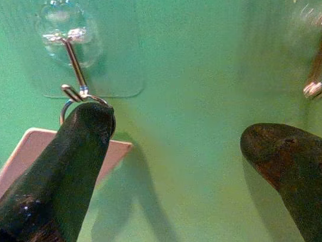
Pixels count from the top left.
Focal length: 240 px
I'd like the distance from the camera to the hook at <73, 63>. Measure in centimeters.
10.0cm.
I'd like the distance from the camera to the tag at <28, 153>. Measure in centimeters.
11.1cm.
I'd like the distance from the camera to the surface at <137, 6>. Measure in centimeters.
8.8cm.
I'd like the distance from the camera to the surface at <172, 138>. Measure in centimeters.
12.1cm.
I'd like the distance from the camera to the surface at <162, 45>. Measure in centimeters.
9.6cm.
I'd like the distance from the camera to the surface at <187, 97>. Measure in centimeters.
10.7cm.
